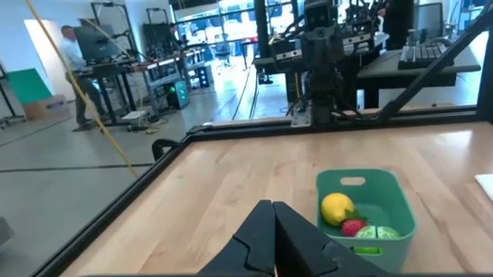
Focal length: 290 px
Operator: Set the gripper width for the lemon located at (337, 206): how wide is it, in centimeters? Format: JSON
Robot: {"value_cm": 4.2}
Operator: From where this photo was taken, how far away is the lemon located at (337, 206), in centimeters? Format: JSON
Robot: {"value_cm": 37.0}
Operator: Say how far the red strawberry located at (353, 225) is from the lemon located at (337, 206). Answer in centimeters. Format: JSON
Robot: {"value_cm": 3.3}
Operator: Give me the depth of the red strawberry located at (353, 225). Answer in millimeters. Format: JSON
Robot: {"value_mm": 345}
